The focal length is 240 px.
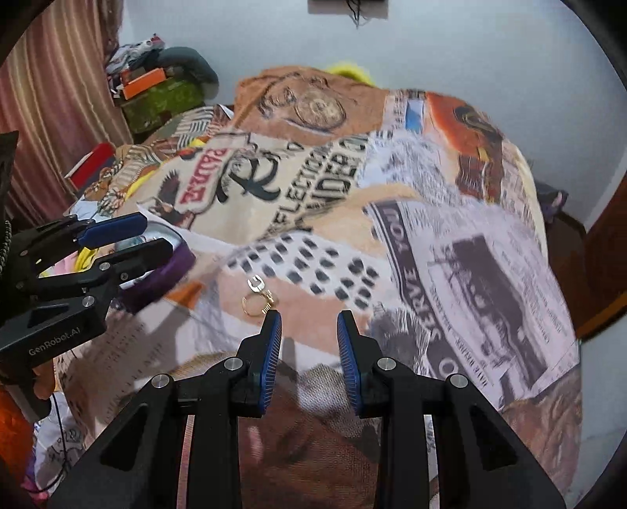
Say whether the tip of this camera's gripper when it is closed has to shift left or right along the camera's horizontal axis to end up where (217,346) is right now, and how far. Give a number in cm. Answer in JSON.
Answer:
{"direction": "left", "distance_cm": 6.1}

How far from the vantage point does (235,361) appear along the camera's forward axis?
0.079m

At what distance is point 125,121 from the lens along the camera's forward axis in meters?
1.178

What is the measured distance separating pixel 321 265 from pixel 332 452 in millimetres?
132

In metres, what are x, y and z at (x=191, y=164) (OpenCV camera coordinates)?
(-0.179, -0.149, 0.330)

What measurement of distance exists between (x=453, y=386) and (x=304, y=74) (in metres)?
0.736

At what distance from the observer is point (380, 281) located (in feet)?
0.584

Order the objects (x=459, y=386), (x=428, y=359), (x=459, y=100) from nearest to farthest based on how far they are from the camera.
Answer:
(x=459, y=386), (x=428, y=359), (x=459, y=100)

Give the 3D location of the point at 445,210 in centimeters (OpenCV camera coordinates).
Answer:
(16.4, -5.7, 24.6)

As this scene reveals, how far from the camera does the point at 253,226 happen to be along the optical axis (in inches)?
10.38

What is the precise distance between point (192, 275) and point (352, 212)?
17.2 cm

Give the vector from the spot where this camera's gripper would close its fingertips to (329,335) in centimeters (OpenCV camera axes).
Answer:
(1.4, 1.3, 2.3)

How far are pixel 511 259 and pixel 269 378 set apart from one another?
28.0 centimetres

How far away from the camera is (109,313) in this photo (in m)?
0.198

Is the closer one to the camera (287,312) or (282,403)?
(282,403)

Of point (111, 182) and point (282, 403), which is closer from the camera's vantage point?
point (282, 403)

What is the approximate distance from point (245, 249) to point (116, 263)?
123mm

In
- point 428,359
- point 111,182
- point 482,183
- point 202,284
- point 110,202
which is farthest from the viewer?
point 111,182

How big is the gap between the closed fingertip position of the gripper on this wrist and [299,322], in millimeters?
31

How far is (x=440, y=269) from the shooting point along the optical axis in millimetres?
199

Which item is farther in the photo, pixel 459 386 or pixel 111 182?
pixel 111 182

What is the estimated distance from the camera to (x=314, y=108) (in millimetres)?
505

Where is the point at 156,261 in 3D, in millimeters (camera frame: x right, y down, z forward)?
(-93, 2, 131)

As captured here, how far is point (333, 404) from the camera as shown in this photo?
0.403 feet

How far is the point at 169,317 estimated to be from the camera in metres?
0.163

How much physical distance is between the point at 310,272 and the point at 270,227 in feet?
0.325

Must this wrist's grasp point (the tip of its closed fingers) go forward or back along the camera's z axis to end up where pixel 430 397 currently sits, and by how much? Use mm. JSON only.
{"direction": "back", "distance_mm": 66}
